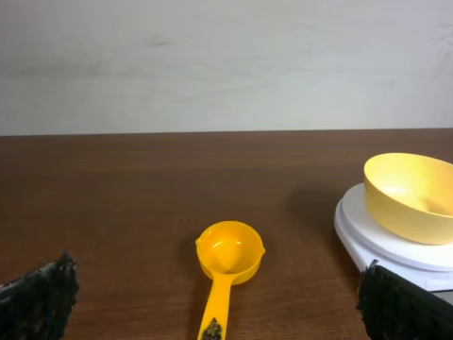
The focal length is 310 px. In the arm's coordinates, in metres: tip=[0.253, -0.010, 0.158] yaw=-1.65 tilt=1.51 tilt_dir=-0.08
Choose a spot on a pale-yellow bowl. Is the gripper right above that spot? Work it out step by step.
Pale-yellow bowl: pixel (431, 201)
Spot straight below the gripper: below the picture
Offset right in the picture ≈ 0.243 m
Offset up in the picture ≈ 0.224 m
Picture right, in the arm's axes = (cos(yaw), sin(yaw)) = (cos(-1.65), sin(-1.65)) = (-0.079, -0.997)
Picture up, in the arm's axes = (-sin(yaw), cos(yaw)) = (0.997, -0.079)
Move = offset right · picture right + offset up · picture up = 0.243 · (-0.079, -0.997) + 0.224 · (0.997, -0.079) = (0.204, -0.260) m
Target = tip + move = (0.253, -0.010) + (0.204, -0.260) = (0.457, -0.270) m
Distance to move = √(0.204² + (-0.260)²) = 0.330 m
Lined up (within 0.02 m)? 0.330 ≥ 0.02, so no
